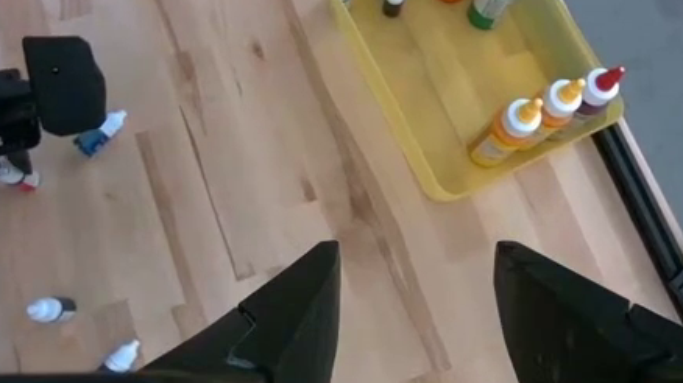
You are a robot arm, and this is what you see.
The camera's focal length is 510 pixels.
[request] Using depth, how far is the surface at 64,319 from the surface at 306,22? Reply in plain English.
[reply] Taking depth into account, the surface at 64,319 and the surface at 306,22 are 33.4 centimetres apart.
[request] What's the depth of the surface at 379,186 in this frame? Reply in plain English.
[reply] The depth of the surface at 379,186 is 46.1 centimetres.
[request] Tell me which of the surface at 306,22 and the surface at 134,366 sits nearer to the lens. Reply in plain English.
[reply] Comparing the surface at 306,22 with the surface at 134,366, the nearer to the camera is the surface at 134,366.
[request] How much distance separates the camera from the surface at 666,329? Reply in plain English.
[reply] The distance from the camera to the surface at 666,329 is 6.7 centimetres.
